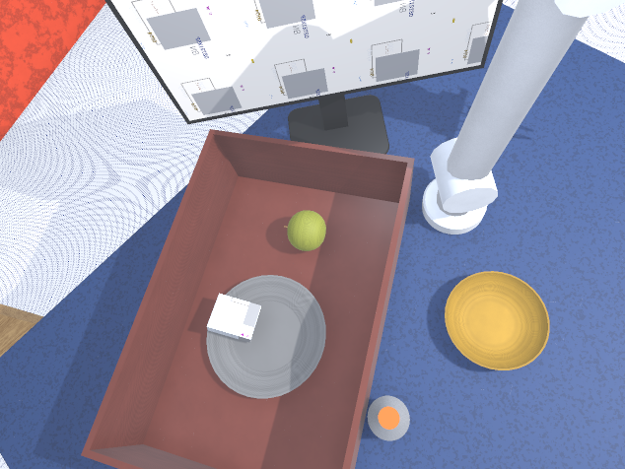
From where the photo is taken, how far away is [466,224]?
0.872m

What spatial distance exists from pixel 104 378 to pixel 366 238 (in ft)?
1.969

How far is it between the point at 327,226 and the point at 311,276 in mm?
115

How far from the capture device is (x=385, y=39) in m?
0.793

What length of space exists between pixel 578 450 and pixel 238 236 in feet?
2.405

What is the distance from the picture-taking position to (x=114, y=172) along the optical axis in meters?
2.236

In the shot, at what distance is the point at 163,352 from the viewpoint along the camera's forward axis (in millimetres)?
845

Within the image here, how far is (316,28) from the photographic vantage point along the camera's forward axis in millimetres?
752

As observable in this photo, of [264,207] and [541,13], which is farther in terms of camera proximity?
[264,207]

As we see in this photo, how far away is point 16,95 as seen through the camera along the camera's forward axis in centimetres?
242.2

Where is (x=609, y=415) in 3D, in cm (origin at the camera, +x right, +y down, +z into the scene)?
(49.7, 30.3, 74.6)

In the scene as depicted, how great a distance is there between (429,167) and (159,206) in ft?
4.965

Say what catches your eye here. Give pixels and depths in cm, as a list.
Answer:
- bowl [497,320]: 82.6 cm
- plate [273,341]: 86.9 cm
- bottle [388,418]: 62.7 cm
- monitor [305,55]: 80.5 cm

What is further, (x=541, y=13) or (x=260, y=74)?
(x=260, y=74)

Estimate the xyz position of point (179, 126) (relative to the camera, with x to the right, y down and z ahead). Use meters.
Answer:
(-0.677, -0.551, 2.286)

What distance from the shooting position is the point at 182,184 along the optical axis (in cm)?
214.9

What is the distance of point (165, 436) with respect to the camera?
83.6 centimetres
